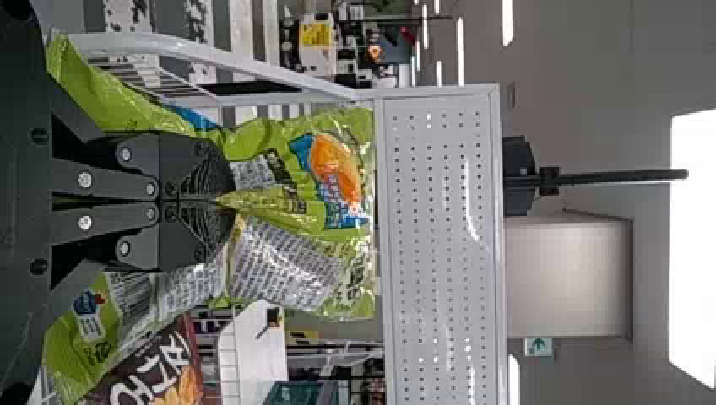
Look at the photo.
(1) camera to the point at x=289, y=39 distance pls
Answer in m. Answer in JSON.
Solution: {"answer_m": 4.75}
